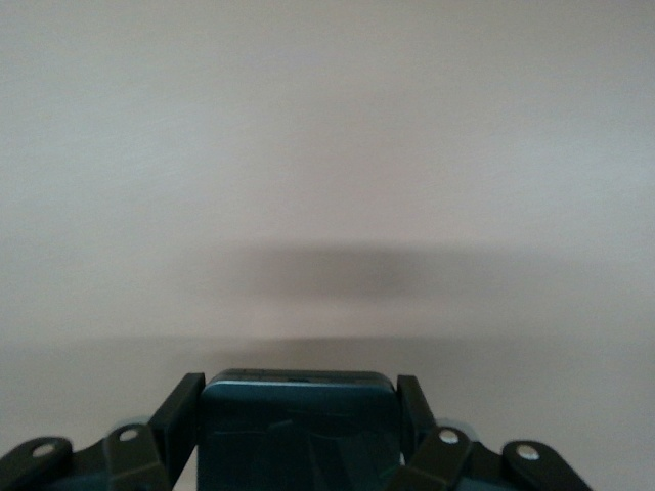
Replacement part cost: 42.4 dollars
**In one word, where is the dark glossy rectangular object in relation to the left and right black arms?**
Between

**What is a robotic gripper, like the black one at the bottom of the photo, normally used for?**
It is used for grasping and holding objects.

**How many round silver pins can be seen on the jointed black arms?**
Four pins

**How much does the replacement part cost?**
The replacement part costs 42.4 dollars.

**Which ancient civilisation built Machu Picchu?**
The Inca

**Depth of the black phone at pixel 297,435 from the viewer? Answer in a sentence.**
Its depth is about 14.0 cm.

